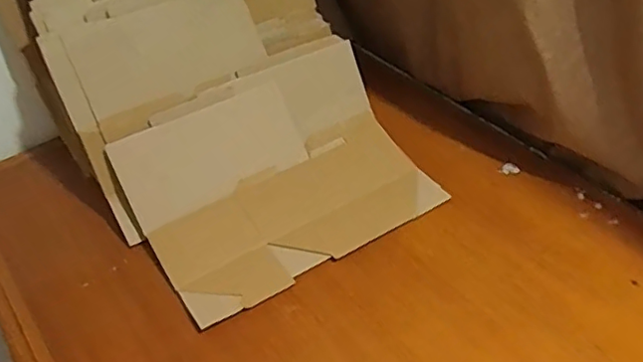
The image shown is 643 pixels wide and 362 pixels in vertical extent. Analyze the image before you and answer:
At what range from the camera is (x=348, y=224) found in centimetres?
80.9

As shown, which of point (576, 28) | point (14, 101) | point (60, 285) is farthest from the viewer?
point (14, 101)

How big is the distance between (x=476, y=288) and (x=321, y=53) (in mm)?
436

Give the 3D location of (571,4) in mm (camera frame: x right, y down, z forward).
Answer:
(299, -211, 693)

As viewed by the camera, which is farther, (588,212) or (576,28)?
(588,212)

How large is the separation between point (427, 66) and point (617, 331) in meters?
0.513

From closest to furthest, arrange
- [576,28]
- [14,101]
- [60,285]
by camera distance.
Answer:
[576,28] → [60,285] → [14,101]

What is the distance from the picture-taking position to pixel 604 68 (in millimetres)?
707

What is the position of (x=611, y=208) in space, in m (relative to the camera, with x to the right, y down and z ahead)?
(0.419, 0.040, 0.838)

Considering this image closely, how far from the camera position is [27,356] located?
705 mm

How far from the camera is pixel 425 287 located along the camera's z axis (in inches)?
29.16

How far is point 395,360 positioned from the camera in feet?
2.194

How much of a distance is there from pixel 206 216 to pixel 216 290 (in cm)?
12.1

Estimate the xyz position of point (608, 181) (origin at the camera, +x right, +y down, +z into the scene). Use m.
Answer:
(0.424, 0.001, 0.857)

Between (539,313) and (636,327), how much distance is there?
0.111 meters

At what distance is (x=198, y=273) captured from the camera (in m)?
0.755

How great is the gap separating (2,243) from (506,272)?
0.722 meters

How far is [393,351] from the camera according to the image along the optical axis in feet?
2.223

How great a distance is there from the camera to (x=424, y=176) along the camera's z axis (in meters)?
0.881

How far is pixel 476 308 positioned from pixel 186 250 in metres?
0.382

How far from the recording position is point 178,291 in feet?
2.395

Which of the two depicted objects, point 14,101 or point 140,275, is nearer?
point 140,275

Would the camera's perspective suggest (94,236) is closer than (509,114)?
Yes
